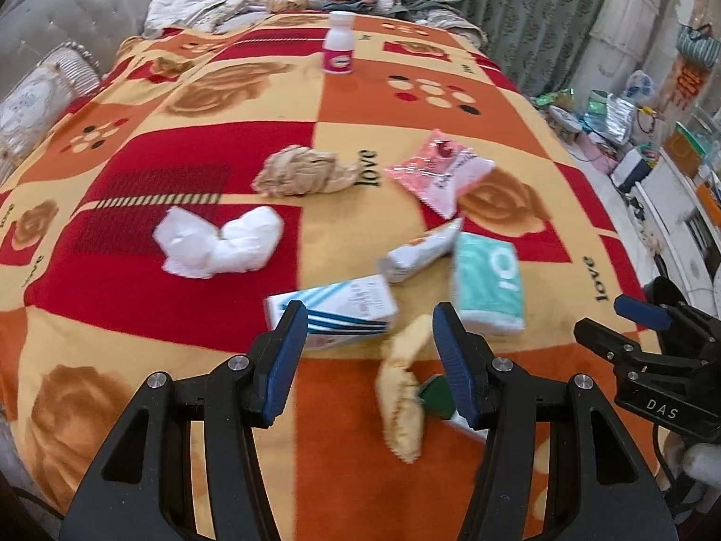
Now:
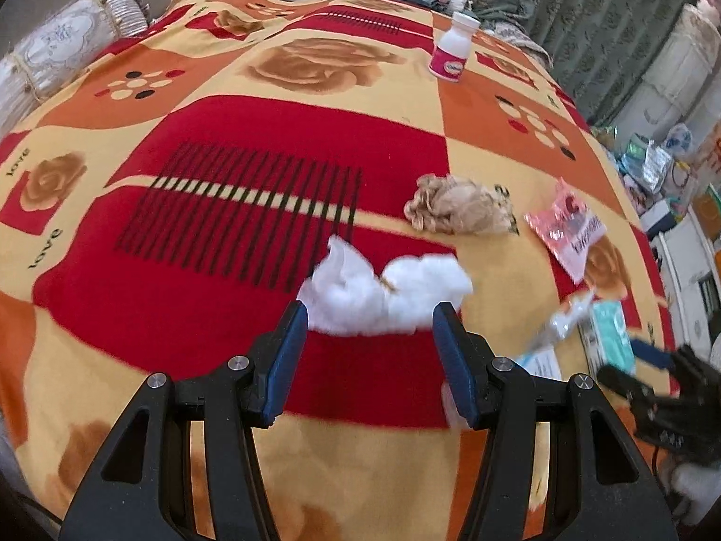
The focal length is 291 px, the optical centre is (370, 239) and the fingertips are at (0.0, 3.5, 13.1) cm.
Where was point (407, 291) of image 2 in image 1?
[231, 238]
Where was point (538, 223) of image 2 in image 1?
[400, 172]
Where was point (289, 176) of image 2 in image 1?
[181, 181]
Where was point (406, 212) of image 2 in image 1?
[255, 185]
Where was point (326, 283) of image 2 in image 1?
[168, 239]
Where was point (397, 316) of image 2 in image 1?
[221, 255]
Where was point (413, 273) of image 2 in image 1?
[238, 224]
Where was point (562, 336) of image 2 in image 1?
[404, 264]
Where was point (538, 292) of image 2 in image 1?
[389, 229]
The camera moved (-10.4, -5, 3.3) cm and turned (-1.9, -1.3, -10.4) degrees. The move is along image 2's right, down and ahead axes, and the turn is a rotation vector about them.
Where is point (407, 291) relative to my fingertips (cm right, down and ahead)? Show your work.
In image 1: (231, 238)
Lens distortion: too large to triangulate
Depth ≈ 14.3 cm
Right of the camera = (x − centre x) × depth ÷ focal length = (407 − 370) × 14.3 ÷ 291 = 1.8 cm
Down from the camera = (y − centre y) × depth ÷ focal length = (291 − 239) × 14.3 ÷ 291 = 2.6 cm
From the fingertips = (right, down, depth) − fingertips = (1.8, 2.6, 14.3) − (0.0, 3.5, 13.1) = (1.8, -0.9, 1.2) cm
Between the fingers? maybe
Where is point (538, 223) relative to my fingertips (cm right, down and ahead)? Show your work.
In image 1: (400, 172)
Lens distortion: too large to triangulate
Depth ≈ 22.3 cm
Right of the camera ≈ 14.7 cm
Down from the camera ≈ -1.5 cm
From the fingertips = (right, down, depth) − fingertips = (14.7, -1.5, 22.3) − (0.0, 3.5, 13.1) = (14.7, -5.0, 9.2) cm
Between the fingers? no
